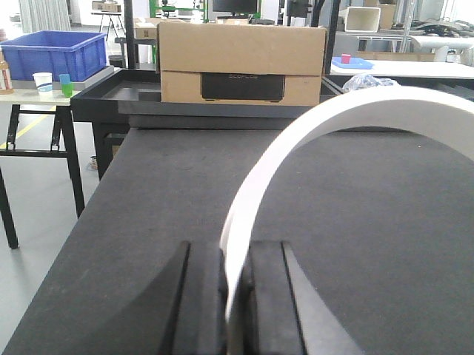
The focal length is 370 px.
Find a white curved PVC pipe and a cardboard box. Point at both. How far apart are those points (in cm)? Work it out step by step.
White curved PVC pipe: pixel (441, 116), depth ≈ 15.6 cm
Cardboard box: pixel (249, 64), depth ≈ 101.8 cm
Difference across the image ≈ 24.7 cm
Depth difference = 101.8 - 15.6 = 86.2 cm
Distance = √(difference across the image² + depth difference²) = √(24.7² + 86.2²) = 89.7 cm
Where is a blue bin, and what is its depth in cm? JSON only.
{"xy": [56, 52], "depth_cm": 149.7}
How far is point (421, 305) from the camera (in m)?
0.476
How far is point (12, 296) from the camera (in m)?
1.475
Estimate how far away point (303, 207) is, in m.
0.687
